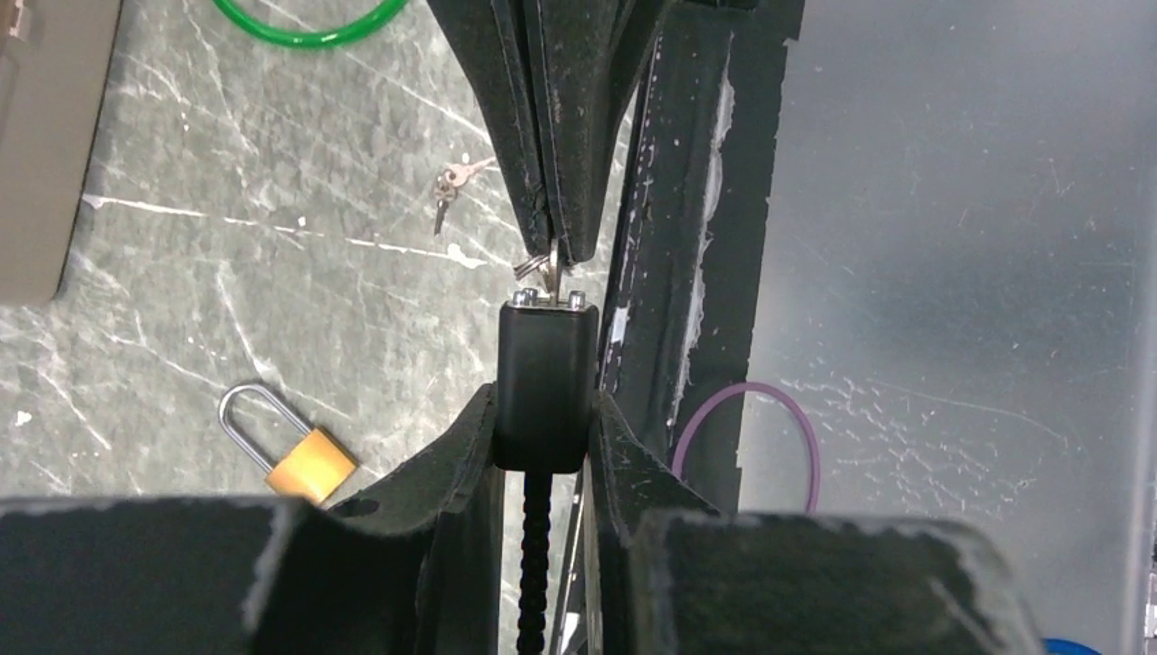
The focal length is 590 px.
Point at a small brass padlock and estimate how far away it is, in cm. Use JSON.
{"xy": [315, 467], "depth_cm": 44.8}
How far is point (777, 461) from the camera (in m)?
0.490
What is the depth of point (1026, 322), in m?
0.518
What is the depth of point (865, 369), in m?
0.502
